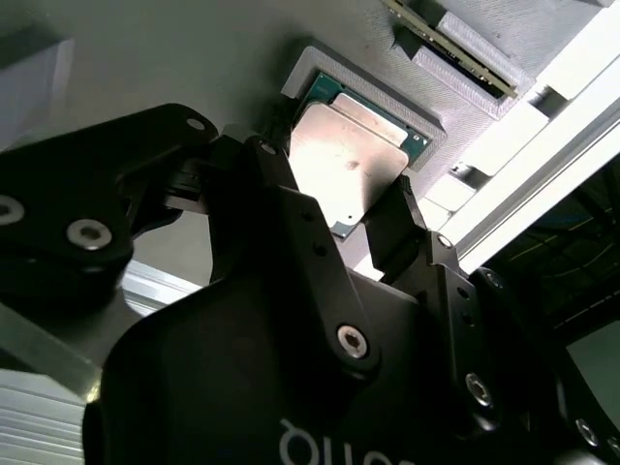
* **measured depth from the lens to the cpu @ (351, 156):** 0.14 m
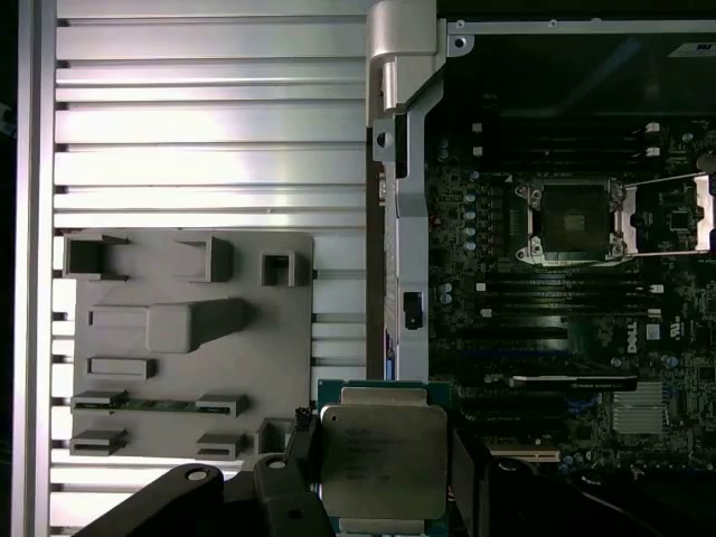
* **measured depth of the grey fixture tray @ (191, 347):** 0.27 m
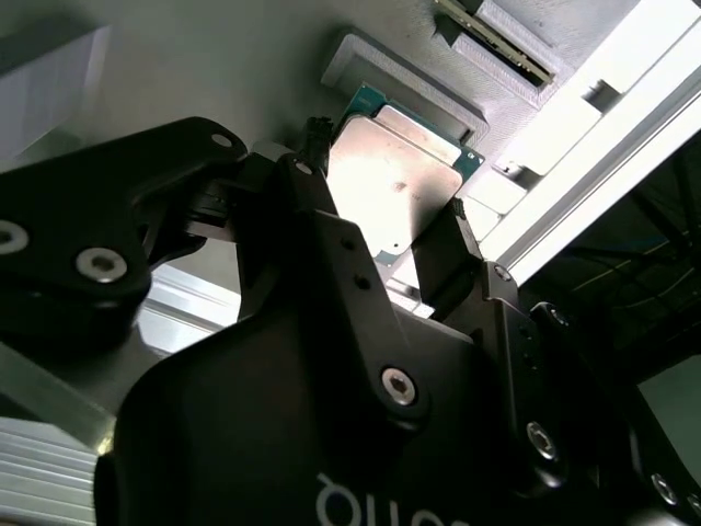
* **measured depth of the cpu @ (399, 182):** 0.14 m
